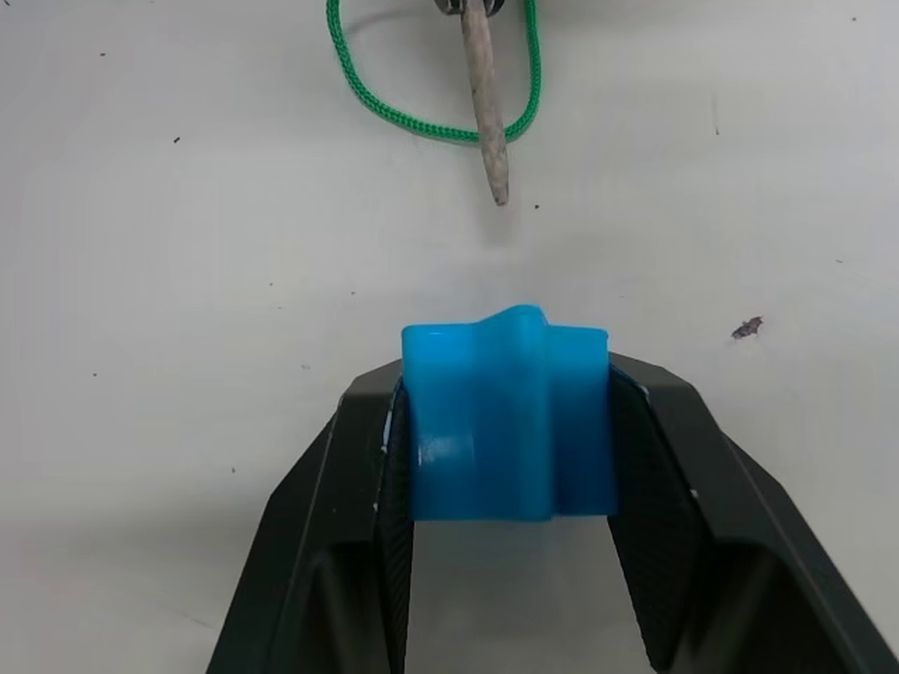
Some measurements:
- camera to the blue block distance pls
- roughly 77 mm
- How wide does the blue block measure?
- roughly 29 mm
